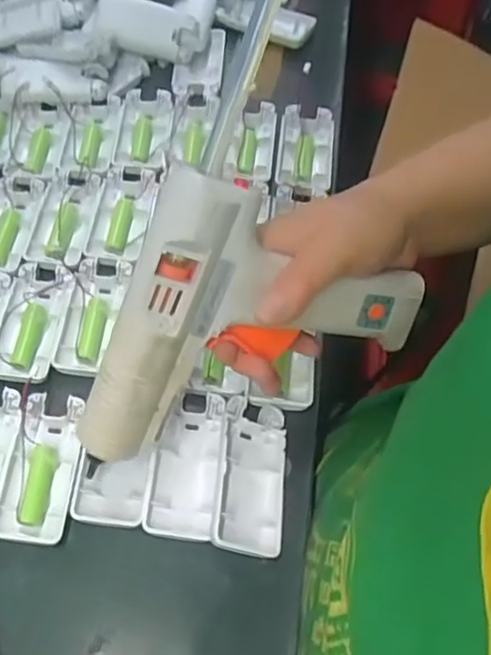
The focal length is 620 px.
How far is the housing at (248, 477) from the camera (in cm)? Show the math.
Edge pixels: (263, 407), (245, 554)
Actual span ≈ 9.3 cm
Span in pixels = √((263 − 245)² + (554 − 407)²) = 148 px
Depth = focal length × actual span ÷ span in pixels = 620 × 9.3 ÷ 148 = 39.0 cm
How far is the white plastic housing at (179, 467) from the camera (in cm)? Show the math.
Edge pixels: (193, 395), (174, 539)
Actual span ≈ 9.3 cm
Span in pixels = √((193 − 174)² + (539 − 395)²) = 145 px
Depth = focal length × actual span ÷ span in pixels = 620 × 9.3 ÷ 145 = 39.8 cm
